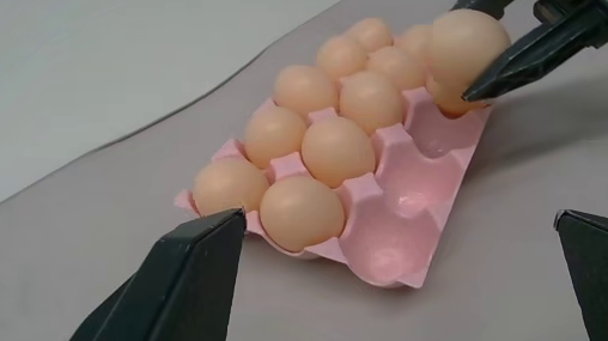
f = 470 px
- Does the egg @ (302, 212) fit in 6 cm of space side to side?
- yes
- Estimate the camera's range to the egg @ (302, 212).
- about 22.3 cm
